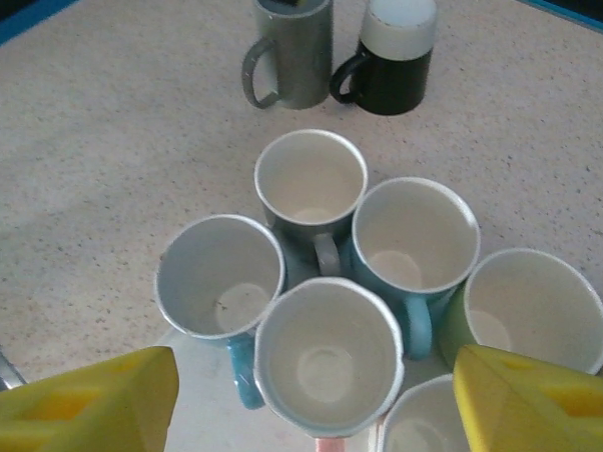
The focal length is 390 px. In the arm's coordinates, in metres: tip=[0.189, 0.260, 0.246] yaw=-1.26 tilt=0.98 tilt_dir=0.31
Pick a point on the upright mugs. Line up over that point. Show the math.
Upright mugs: pixel (309, 182)
Spot straight below the gripper: (317, 408)
Gap right in the picture ≈ -0.004 m
Gap up in the picture ≈ 0.170 m
Picture right, in the arm's axes = (cos(yaw), sin(yaw)) = (cos(-1.26), sin(-1.26)) = (0.306, -0.952)
Picture up, in the arm's axes = (-sin(yaw), cos(yaw)) = (0.952, 0.306)
Move = gap right * picture right + gap up * picture up = -0.004 * (0.306, -0.952) + 0.170 * (0.952, 0.306) = (0.161, 0.056) m
Target = tip + move = (0.189, 0.260) + (0.161, 0.056) = (0.350, 0.316) m
Length of the move = sqrt(0.161^2 + 0.056^2) = 0.170 m
Lined up to begin with (within 0.02 m)? 0.170 >= 0.02, so no
